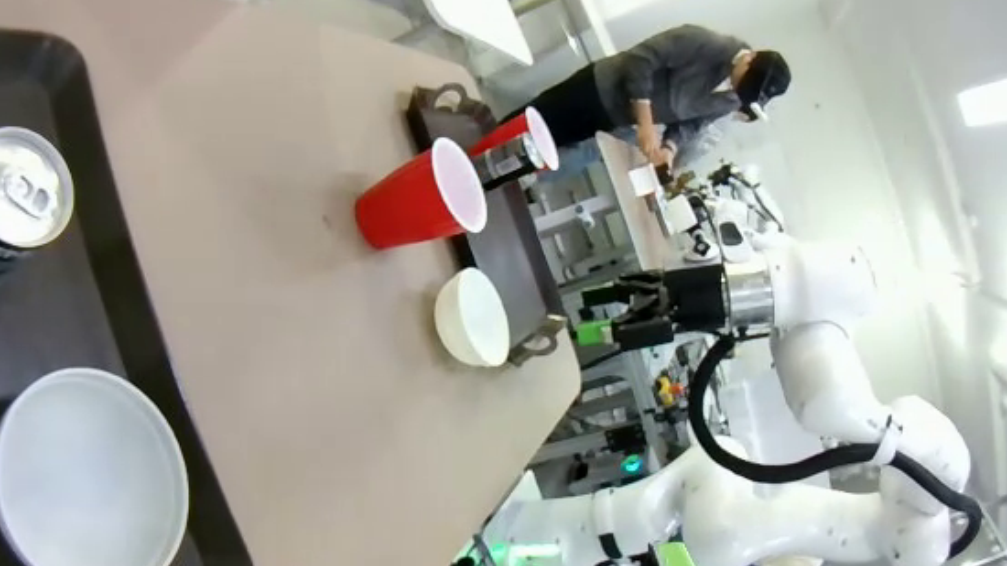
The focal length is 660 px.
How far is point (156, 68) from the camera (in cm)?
46.7
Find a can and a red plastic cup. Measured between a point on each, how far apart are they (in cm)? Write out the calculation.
Can: at (6, 202), depth ≈ 20.8 cm
Red plastic cup: at (434, 198), depth ≈ 61.4 cm
Gap in the image plane ≈ 17.5 cm
Depth gap = 61.4 - 20.8 = 40.6 cm
Distance = √(gap in the image plane² + depth gap²) = √(17.5² + 40.6²) = 44.2 cm
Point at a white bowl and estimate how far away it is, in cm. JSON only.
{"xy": [88, 477], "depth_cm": 33.8}
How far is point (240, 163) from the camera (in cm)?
53.7
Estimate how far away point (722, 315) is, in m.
0.64
